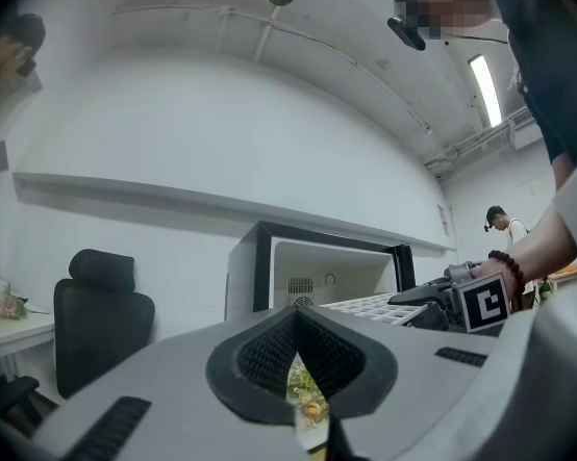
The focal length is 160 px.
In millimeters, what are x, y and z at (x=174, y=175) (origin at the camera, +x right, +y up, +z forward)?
(-553, 264, 648)

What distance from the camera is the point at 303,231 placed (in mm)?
261

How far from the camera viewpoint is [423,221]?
1536mm

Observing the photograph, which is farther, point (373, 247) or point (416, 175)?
point (416, 175)

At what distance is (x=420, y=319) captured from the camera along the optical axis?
0.170 meters

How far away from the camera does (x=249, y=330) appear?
0.234 feet

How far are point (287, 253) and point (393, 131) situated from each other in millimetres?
2612

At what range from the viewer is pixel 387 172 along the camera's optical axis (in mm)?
1434

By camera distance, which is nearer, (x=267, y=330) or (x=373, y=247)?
(x=267, y=330)

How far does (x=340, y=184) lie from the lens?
1.060m

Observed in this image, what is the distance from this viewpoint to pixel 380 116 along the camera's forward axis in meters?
1.613

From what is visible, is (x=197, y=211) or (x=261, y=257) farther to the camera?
(x=197, y=211)

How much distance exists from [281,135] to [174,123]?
0.679 meters

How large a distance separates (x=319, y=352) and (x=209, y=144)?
98.6 centimetres

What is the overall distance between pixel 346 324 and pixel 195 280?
0.782m

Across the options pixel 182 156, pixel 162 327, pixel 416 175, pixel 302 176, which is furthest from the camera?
pixel 416 175

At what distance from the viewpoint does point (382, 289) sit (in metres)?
0.408

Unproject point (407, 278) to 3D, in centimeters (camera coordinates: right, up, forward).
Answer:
(33.2, -13.6, 36.3)

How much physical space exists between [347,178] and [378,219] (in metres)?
0.414

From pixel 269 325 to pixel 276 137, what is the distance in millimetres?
1100

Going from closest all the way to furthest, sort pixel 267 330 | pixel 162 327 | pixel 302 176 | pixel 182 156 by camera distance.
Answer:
pixel 267 330, pixel 162 327, pixel 182 156, pixel 302 176

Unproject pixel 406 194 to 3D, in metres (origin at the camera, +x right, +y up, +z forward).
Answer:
(1.344, 0.417, 1.498)

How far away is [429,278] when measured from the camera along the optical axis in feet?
4.845
